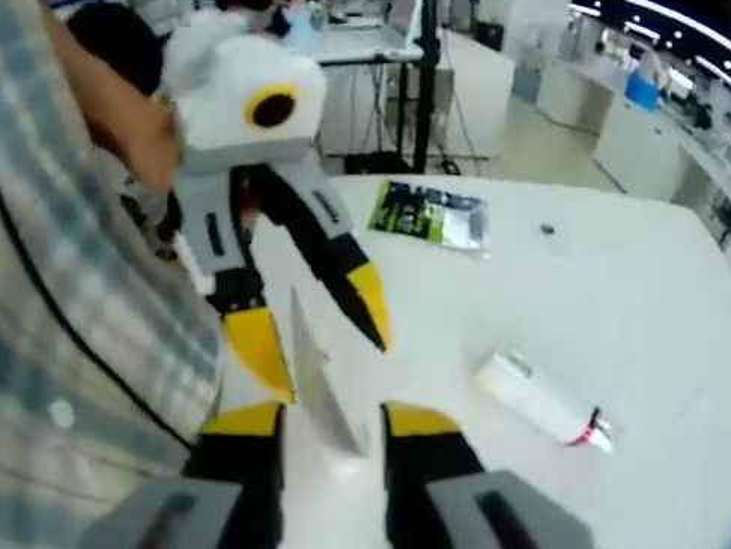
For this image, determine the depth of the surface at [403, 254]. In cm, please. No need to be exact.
36 cm or so.
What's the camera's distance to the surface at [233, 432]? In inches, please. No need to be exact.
It's about 3 in away.
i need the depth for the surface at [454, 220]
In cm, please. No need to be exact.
40 cm, roughly.
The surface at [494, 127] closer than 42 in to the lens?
no
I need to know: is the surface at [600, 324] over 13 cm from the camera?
yes
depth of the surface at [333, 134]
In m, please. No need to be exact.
Close to 1.68 m.
